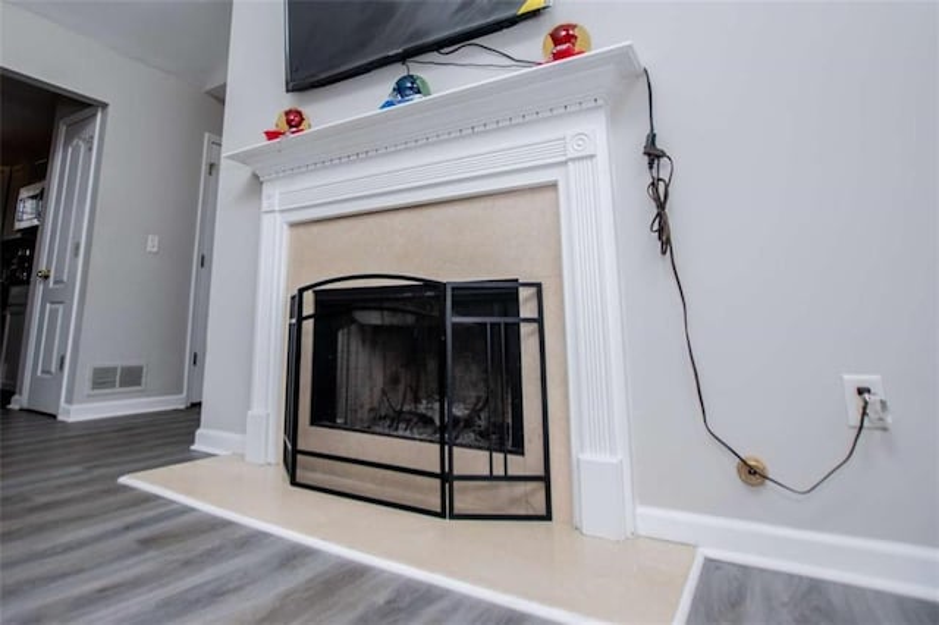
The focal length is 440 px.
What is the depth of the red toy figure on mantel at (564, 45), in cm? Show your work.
Opposite edges: (543, 43), (590, 43)
Real size ~ 13.3 cm
Size in pixels = 590 - 543 = 47 px
Distance from the camera = focal length * real size / size in pixels = 440 * 13.3 / 47 = 124.5 cm
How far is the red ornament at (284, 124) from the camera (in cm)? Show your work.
Opposite edges: (263, 133), (308, 118)
Real size ~ 19.0 cm
Size in pixels = sqrt((308 - 263)**2 + (133 - 118)**2) = 47 px
Distance from the camera = focal length * real size / size in pixels = 440 * 19.0 / 47 = 177.9 cm
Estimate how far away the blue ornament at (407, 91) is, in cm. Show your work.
Opposite edges: (379, 106), (429, 91)
Real size ~ 17.5 cm
Size in pixels = sqrt((429 - 379)**2 + (106 - 91)**2) = 52 px
Distance from the camera = focal length * real size / size in pixels = 440 * 17.5 / 52 = 148.1 cm
